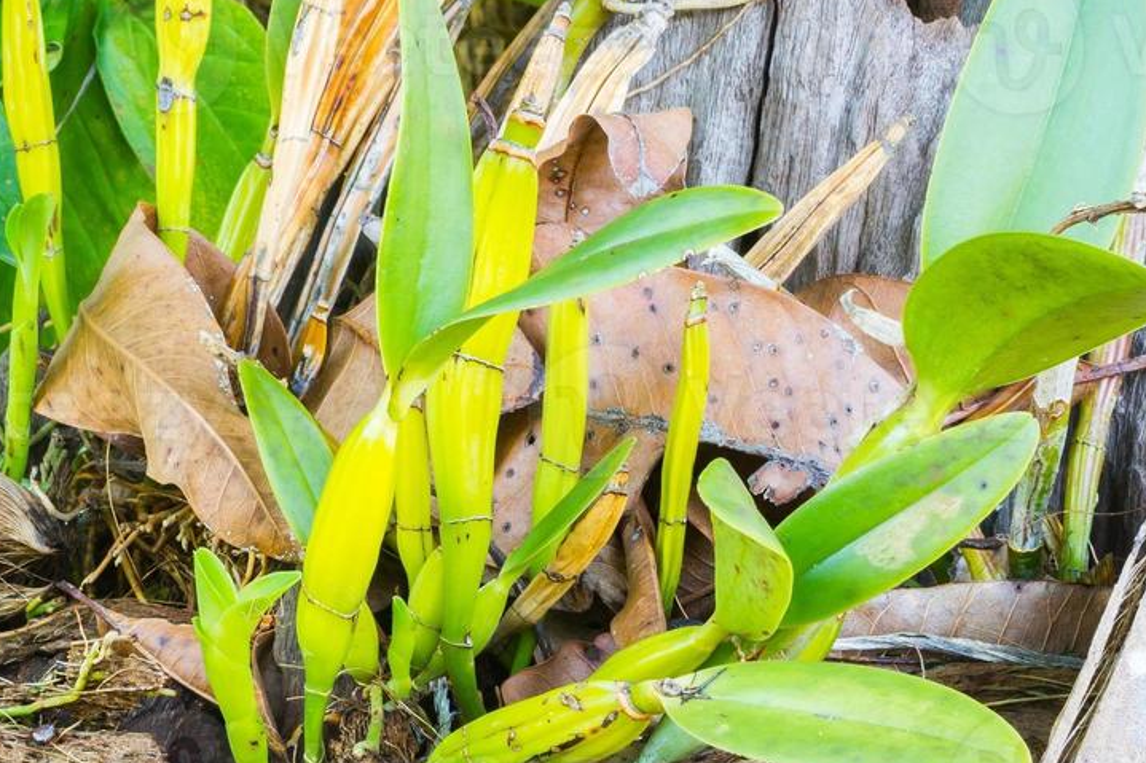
distance from the dried brown leaf at (166, 386) to the green orchid leaf at (424, 180) is roughly 17.3 centimetres
From where the picture was taken, the green orchid leaf at (424, 180) is about 67.6 centimetres away.
The distance from the camera to the spot at (1084, 23) exceeds that to the spot at (981, 330) by 10.5 centimetres.
The dried brown leaf at (166, 386) sits 82.4 centimetres from the camera.
